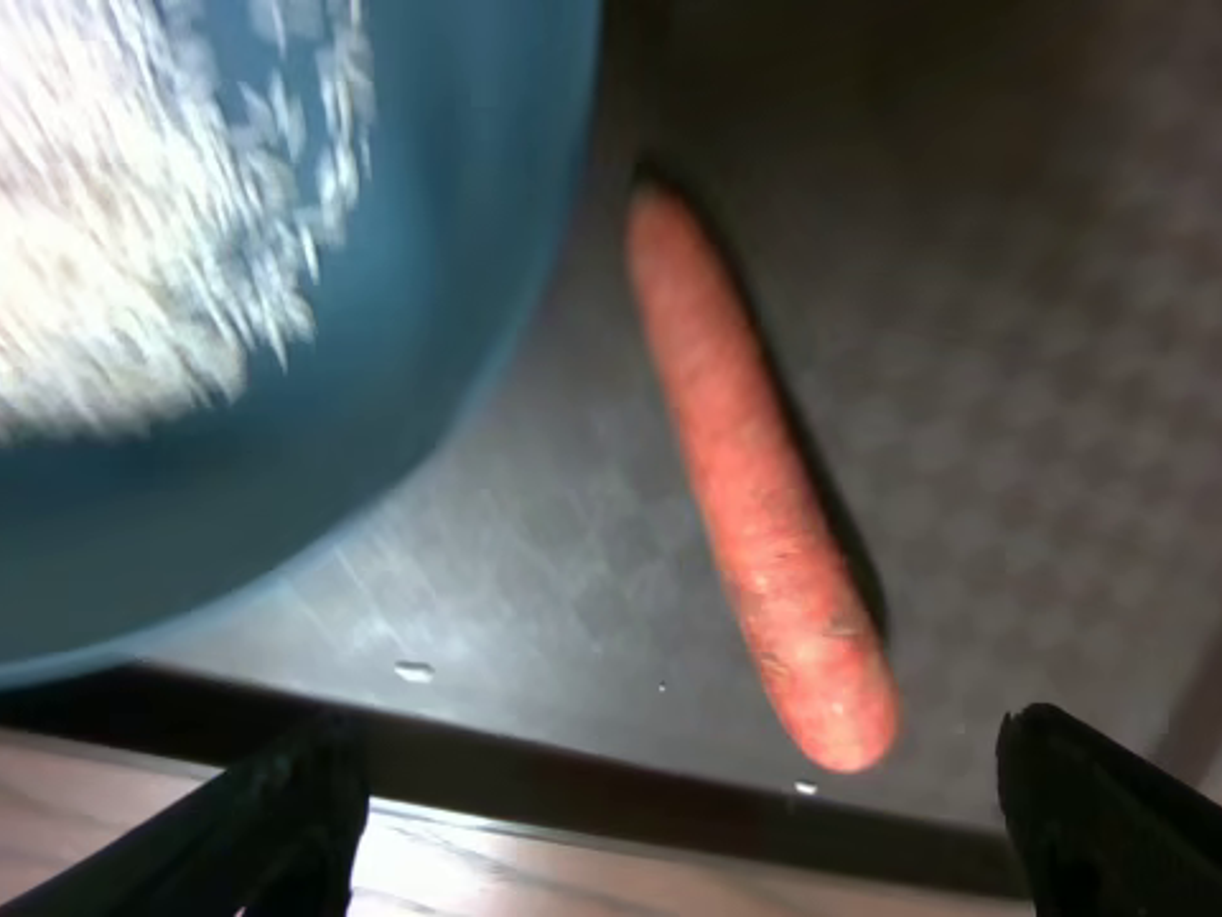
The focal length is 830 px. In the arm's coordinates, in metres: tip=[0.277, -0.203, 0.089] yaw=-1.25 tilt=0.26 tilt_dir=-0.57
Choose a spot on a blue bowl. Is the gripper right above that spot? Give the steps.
Blue bowl: pixel (49, 548)
Spot straight below the gripper: (595, 491)
Gap right in the image ≈ -0.096 m
Gap up in the image ≈ 0.004 m
Image right, in the arm's axes = (cos(yaw), sin(yaw)) = (cos(-1.25), sin(-1.25)) = (0.315, -0.949)
Image up, in the arm's axes = (-sin(yaw), cos(yaw)) = (0.949, 0.315)
Move = gap right × image right + gap up × image up = -0.096 × (0.315, -0.949) + 0.004 × (0.949, 0.315) = (-0.026, 0.092) m
New position = tip + move = (0.277, -0.203) + (-0.026, 0.092) = (0.251, -0.111) m
Length of the move = √((-0.026)² + 0.092²) = 0.096 m
Lined up (within 0.02 m)? 0.096 ≥ 0.02, so no
